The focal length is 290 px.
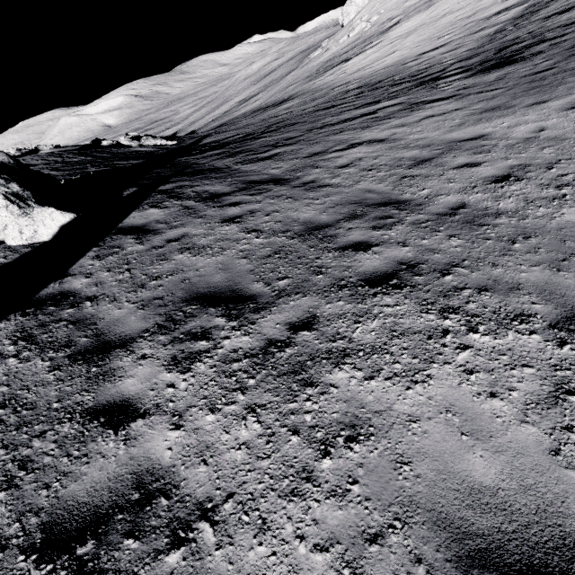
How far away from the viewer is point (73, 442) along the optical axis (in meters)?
2.95

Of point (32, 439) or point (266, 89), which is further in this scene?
point (266, 89)

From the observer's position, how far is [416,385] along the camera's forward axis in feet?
9.35

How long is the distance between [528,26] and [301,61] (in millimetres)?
41483

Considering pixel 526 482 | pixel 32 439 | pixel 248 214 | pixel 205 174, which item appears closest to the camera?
pixel 526 482

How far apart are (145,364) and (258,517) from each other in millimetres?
2242

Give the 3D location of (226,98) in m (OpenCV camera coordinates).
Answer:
(-14.16, -44.16, 67.12)

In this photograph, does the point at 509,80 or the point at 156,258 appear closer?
the point at 156,258

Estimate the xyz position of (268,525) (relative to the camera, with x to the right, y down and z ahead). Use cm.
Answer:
(-15, 184, 223)

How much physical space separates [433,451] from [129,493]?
2653 mm

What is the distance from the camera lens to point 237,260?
5.30 metres

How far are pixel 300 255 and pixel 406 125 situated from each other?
27.9 feet

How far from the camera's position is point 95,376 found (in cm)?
360

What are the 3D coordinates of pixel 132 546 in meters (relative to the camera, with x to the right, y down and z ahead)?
(-1.21, 2.02, 2.24)

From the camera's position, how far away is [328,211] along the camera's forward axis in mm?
6457

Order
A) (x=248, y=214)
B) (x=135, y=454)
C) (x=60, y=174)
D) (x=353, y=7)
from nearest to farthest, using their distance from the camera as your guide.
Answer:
1. (x=135, y=454)
2. (x=248, y=214)
3. (x=60, y=174)
4. (x=353, y=7)

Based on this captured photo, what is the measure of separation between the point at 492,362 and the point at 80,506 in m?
4.04

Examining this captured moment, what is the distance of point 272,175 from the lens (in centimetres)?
957

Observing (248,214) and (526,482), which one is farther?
(248,214)

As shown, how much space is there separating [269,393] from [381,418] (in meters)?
1.13

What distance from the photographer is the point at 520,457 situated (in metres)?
2.28

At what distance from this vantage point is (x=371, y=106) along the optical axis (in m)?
14.3

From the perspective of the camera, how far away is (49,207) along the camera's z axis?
24.6 ft
